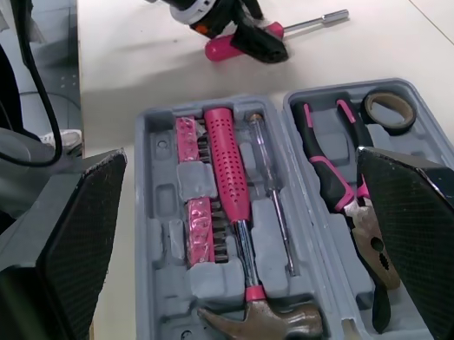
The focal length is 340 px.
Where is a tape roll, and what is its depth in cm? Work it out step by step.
Location: (388, 99)
Edge pixels: (363, 99), (413, 123)
Apparent size = sqrt((413 - 363)^2 + (123 - 99)^2) = 55 px
Physical size: about 4.4 cm
Distance from the camera = focal length * physical size / apparent size = 340 * 4.4 / 55 = 27.2 cm
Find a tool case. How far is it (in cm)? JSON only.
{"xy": [332, 279], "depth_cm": 21.5}
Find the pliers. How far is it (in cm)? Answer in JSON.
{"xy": [342, 200], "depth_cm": 24.3}
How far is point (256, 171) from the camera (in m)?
0.267
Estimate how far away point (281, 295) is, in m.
0.213
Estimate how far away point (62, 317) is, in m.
0.062
